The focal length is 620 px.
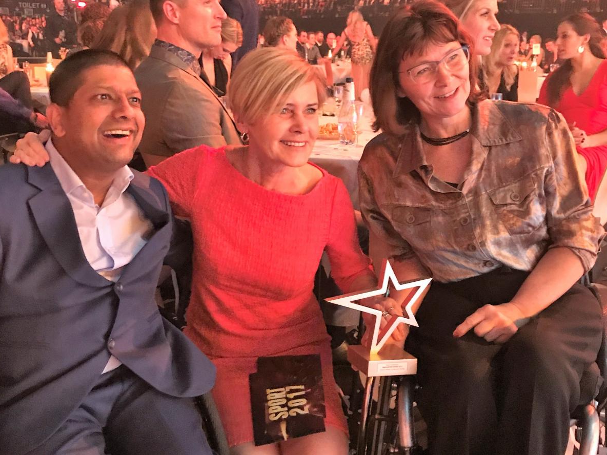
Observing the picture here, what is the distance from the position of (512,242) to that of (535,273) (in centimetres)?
11

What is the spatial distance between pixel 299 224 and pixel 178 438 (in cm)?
71

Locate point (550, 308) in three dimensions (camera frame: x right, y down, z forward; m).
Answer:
(0.72, 0.23, 1.80)

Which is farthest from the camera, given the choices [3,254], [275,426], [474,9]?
[474,9]

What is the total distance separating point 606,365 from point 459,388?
44 cm

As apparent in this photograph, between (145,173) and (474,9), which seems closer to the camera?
(145,173)

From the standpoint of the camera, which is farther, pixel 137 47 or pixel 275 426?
pixel 137 47

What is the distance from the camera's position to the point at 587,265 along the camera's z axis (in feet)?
6.02

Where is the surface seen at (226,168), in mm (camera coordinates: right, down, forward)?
(-242, -187, 1961)

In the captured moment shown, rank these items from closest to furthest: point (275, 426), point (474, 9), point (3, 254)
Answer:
point (3, 254) < point (275, 426) < point (474, 9)

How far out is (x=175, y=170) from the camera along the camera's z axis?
77.5 inches

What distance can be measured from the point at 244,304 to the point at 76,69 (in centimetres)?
84

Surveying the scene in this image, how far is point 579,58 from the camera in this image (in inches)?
157

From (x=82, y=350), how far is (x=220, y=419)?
1.37ft

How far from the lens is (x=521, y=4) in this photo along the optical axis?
24.2 ft

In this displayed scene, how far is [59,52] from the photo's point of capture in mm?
8573

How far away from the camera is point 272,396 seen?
1823mm

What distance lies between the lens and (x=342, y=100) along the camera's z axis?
3527 mm

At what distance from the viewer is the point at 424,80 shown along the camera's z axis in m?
1.89

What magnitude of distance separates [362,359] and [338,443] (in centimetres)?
29

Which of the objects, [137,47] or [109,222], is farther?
[137,47]

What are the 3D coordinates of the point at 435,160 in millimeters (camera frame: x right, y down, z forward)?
(414, -211, 1948)

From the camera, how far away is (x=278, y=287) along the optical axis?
6.31 ft
